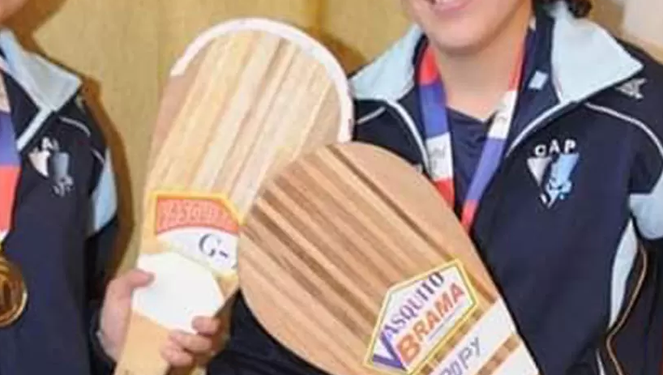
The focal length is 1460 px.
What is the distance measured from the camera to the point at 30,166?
148cm

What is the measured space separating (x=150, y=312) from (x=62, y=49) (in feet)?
1.45

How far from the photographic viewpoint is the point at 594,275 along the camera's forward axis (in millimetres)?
1408

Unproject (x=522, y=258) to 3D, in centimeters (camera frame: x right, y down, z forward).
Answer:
(18, 7, 141)

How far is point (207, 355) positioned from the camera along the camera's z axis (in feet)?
5.12

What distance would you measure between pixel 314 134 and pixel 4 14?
34 cm

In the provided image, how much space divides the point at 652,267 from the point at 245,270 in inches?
16.0

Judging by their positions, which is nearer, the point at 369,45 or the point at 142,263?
the point at 142,263

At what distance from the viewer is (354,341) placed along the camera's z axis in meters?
1.38

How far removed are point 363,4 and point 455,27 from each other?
1.38ft

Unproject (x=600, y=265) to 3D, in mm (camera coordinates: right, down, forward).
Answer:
(256, 74, 1412)

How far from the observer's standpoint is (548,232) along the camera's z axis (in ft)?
4.61

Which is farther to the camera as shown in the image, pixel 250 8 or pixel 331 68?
pixel 250 8

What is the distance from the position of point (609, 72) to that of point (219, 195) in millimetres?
403

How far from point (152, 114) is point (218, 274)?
393 millimetres

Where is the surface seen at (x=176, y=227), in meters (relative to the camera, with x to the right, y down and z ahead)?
(-0.16, 0.04, 1.48)

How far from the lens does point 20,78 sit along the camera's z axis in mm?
1522

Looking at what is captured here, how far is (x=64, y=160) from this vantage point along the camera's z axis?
153cm

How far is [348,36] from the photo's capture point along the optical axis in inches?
72.3

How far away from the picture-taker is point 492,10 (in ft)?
4.65
